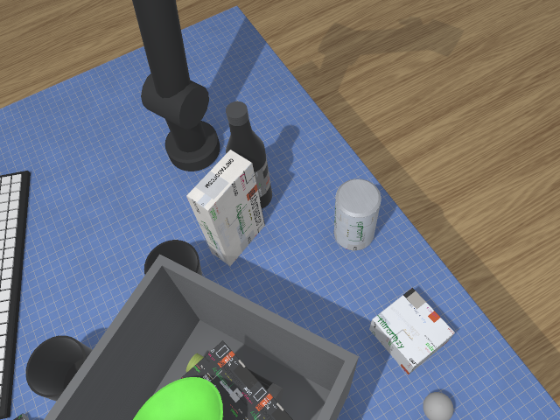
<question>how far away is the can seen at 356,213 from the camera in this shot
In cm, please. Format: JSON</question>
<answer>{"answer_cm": 73.3}</answer>
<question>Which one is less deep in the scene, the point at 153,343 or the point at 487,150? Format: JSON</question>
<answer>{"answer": "point at 153,343"}</answer>
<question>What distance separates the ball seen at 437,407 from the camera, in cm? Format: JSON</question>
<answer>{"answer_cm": 67.8}</answer>
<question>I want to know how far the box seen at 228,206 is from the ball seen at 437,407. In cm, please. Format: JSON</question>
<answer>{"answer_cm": 38.9}</answer>
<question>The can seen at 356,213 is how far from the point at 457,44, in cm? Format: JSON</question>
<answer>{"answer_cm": 172.2}</answer>
